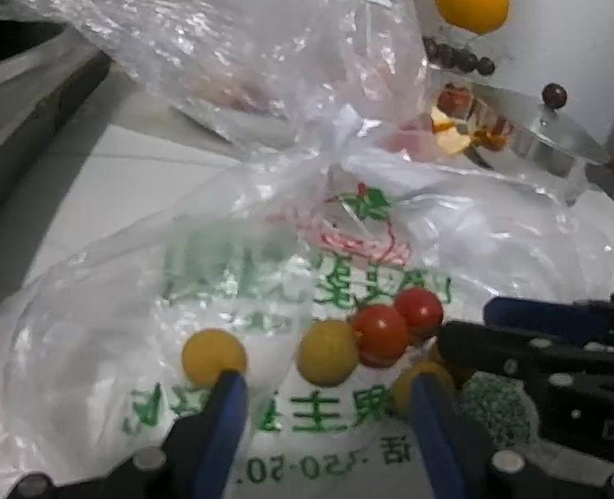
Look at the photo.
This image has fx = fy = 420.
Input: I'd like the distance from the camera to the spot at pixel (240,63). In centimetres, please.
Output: Around 26.8 centimetres.
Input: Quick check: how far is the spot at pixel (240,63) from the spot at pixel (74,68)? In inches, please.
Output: I'd say 4.5 inches.
